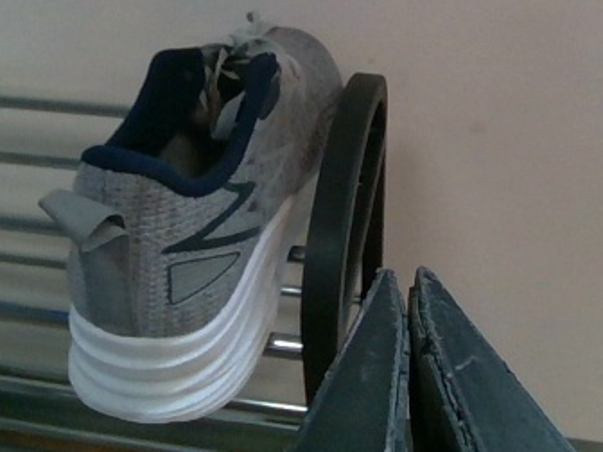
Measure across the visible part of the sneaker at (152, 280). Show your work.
Physical size: about 17.0 cm
Opposite edges: (113, 416), (220, 44)
Size in pixels = sqrt((220 - 113)^2 + (416 - 44)^2) = 387 px
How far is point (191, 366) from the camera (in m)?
0.27
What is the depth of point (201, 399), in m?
0.28
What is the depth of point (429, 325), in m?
0.08
